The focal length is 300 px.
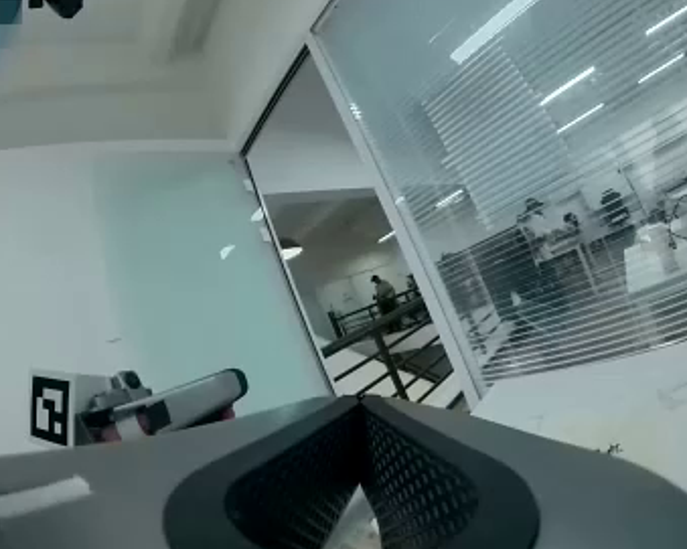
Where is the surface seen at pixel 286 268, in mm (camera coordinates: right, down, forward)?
(-334, -34, 1791)

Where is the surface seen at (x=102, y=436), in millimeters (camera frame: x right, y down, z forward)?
(-196, 134, 203)

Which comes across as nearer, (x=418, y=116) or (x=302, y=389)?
(x=418, y=116)

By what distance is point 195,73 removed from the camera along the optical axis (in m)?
1.932

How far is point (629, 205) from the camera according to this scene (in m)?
0.542

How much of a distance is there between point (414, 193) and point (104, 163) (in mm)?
1674

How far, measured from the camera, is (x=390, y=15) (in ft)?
2.800

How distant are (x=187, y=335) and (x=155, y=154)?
1.053m

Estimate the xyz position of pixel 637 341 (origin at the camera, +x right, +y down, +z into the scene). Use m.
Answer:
(0.732, 0.185, 0.576)

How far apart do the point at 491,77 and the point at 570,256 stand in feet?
1.771

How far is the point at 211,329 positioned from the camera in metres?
1.492

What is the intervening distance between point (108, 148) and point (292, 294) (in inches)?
54.26

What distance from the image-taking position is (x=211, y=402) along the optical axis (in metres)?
0.226

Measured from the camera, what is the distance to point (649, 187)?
49.6 cm

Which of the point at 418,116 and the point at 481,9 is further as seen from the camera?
the point at 418,116

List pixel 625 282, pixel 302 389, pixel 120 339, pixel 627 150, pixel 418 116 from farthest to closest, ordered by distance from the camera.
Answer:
pixel 302 389 > pixel 120 339 > pixel 418 116 > pixel 625 282 > pixel 627 150

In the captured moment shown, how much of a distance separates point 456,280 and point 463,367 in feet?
0.995

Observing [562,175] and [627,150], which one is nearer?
[627,150]

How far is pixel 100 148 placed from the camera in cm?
142.8

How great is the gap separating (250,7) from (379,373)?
2.783 metres

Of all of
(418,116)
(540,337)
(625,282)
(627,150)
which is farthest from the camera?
(418,116)

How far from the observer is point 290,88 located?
4.591ft

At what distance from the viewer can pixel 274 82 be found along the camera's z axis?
139.0cm
